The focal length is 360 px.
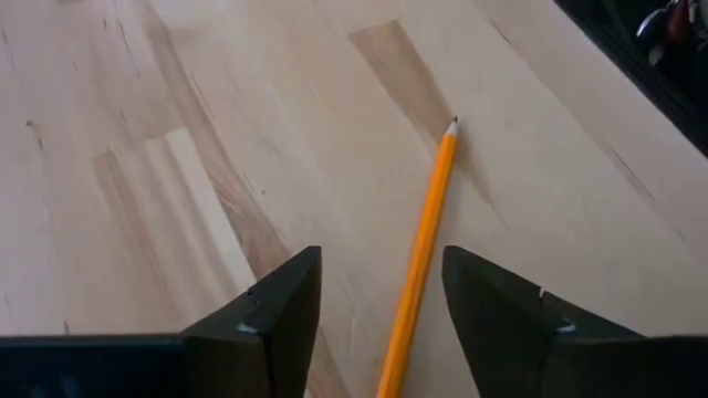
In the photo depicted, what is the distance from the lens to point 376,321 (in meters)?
0.14

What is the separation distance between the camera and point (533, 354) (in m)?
0.06

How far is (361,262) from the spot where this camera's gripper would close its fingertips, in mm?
40

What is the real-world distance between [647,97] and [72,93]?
29.8cm

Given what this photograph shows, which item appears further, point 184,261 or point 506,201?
point 506,201

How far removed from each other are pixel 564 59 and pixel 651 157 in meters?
0.07

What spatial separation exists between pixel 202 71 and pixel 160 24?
0.04 metres

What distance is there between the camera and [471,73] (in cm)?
19.3

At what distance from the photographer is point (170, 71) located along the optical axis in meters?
0.17

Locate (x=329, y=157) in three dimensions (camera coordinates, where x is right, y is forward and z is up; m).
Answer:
(-0.012, 0.165, 0.020)

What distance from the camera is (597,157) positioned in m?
0.18

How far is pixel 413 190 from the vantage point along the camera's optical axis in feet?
0.54

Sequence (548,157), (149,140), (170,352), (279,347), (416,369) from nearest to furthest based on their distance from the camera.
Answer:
(170,352)
(279,347)
(416,369)
(149,140)
(548,157)

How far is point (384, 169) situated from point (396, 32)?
8.5 centimetres

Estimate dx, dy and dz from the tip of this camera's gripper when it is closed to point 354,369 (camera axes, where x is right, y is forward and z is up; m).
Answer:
(-0.011, 0.024, -0.044)

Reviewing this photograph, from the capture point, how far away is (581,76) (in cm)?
20.1

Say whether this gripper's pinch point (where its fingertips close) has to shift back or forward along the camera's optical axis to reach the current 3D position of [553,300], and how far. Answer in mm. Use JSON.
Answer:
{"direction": "back", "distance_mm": 38}

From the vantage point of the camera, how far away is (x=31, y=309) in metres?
0.13

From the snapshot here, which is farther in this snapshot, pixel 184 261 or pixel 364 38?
pixel 364 38

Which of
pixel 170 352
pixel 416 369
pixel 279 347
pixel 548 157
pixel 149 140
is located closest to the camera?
pixel 170 352

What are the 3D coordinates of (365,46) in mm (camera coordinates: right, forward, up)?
(5, 191, 83)

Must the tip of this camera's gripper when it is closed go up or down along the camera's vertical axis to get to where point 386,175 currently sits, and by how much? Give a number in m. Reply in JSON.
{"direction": "up", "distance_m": 0.031}

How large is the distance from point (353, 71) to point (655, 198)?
6.48 inches

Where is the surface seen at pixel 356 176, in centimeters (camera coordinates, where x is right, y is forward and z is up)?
(0.0, 16.3, 1.2)

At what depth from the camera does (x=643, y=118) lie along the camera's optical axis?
195 mm

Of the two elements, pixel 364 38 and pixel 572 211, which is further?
pixel 364 38

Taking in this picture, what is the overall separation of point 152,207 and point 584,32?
0.836 feet
